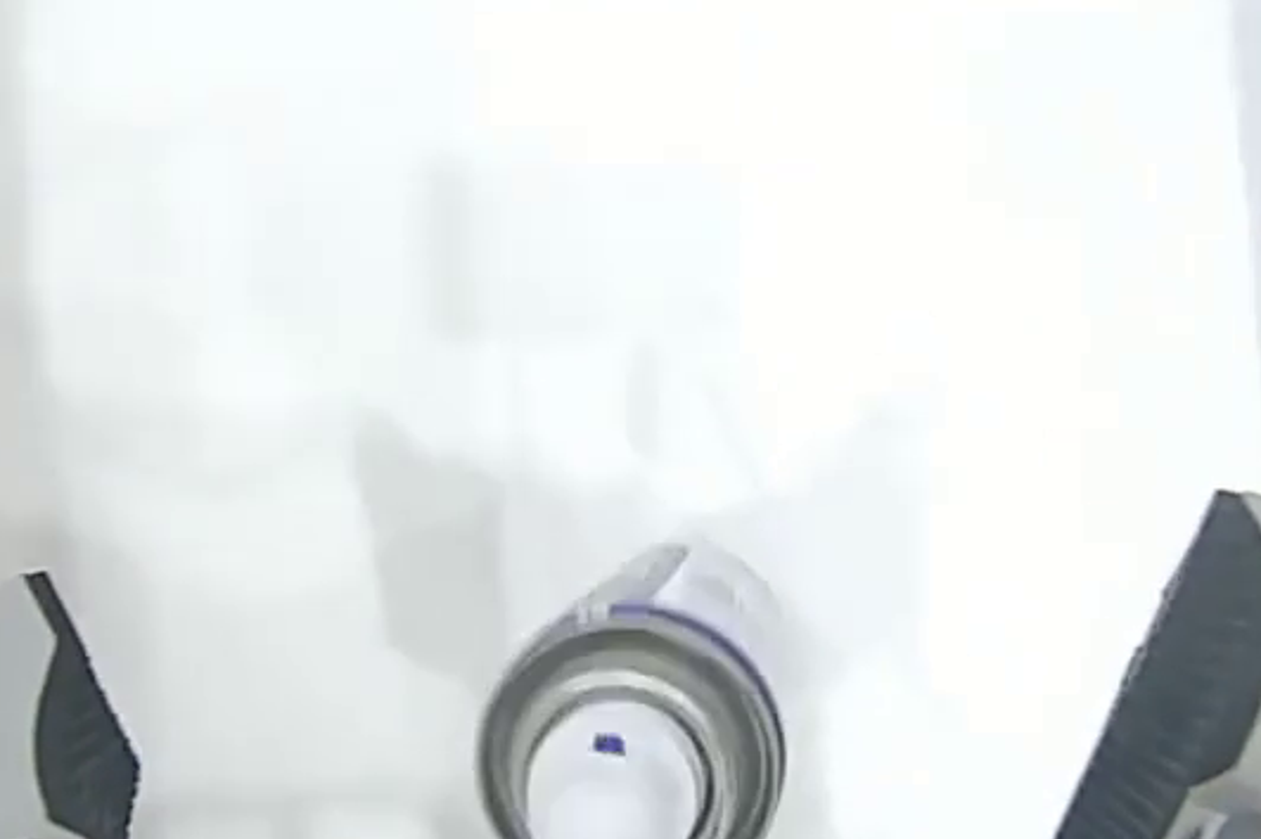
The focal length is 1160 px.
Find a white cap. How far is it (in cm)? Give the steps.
Pixel: (612, 792)
Opposite edges: (525, 793), (705, 793)
Apparent span = 705 − 525 = 180 px
Actual span ≈ 2.2 cm
Distance = focal length × actual span / apparent span = 1160 × 2.2 / 180 = 14.2 cm
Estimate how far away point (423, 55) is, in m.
0.246
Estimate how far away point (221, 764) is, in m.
0.262
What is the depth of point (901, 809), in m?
0.246
